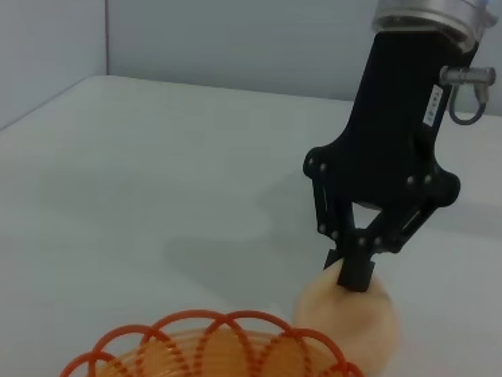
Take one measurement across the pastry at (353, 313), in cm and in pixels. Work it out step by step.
Actual size ≈ 5.7 cm
Edge pixels: (312, 282), (397, 346)
Size in the image = √((397 - 312)² + (346 - 282)²) = 106 px
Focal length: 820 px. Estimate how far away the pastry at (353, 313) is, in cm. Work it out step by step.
Distance = focal length × actual size / size in the image = 820 × 5.7 / 106 = 44.1 cm
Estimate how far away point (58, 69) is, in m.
0.83
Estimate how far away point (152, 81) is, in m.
0.92
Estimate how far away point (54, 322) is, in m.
0.48
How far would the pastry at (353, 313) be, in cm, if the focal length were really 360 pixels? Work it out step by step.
Distance = focal length × actual size / size in the image = 360 × 5.7 / 106 = 19.4 cm
